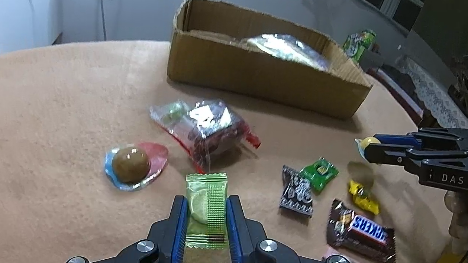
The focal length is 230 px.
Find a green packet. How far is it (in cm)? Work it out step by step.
Pixel: (206, 189)
Edges: (206, 174), (206, 248)
Span in pixels = 248 − 174 = 74 px
Real span ≈ 4.0 cm
Distance from the camera = focal length × real span / span in pixels = 230 × 4.0 / 74 = 12.4 cm
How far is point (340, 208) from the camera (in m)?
0.167
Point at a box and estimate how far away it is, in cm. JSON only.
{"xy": [207, 55], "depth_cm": 21.6}
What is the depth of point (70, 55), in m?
0.251
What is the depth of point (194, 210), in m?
0.115
